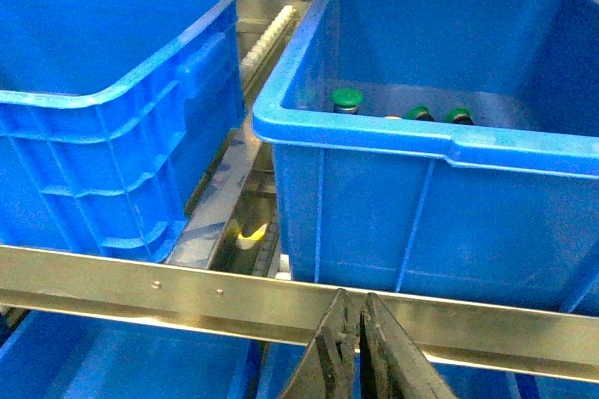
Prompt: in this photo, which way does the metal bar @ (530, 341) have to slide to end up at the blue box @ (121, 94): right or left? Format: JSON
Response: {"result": "left"}

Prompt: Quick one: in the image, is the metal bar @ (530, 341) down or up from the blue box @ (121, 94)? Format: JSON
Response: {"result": "down"}

